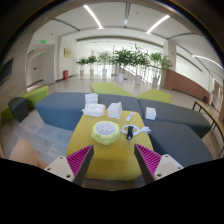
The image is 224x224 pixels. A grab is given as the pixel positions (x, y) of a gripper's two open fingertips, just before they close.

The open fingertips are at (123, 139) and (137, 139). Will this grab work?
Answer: No

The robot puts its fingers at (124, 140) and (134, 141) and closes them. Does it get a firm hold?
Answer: No

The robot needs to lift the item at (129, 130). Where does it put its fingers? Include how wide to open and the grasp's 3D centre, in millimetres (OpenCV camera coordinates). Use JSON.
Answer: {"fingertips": [[125, 133], [134, 133]], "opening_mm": 46, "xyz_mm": [85, 103, 403]}

